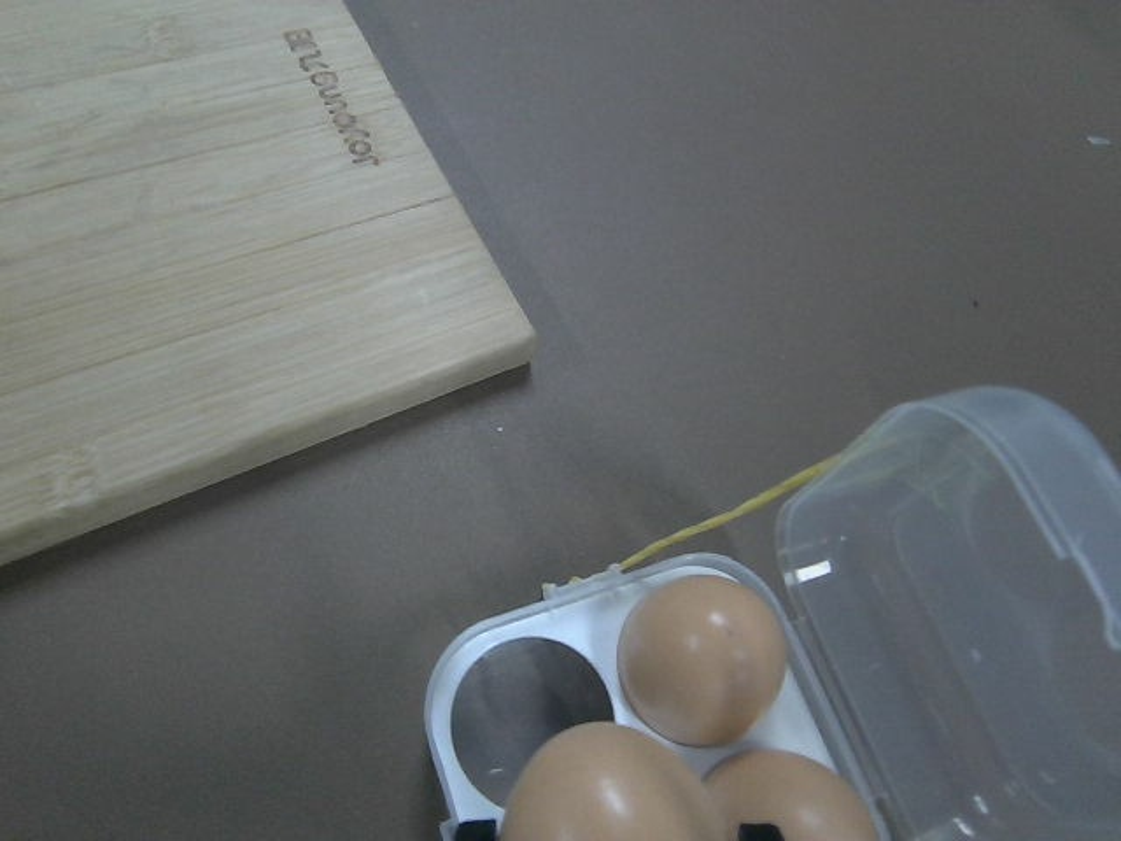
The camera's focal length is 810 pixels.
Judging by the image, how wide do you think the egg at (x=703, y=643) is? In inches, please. Roughly 1.7 inches
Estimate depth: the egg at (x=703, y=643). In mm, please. Roughly 197 millimeters
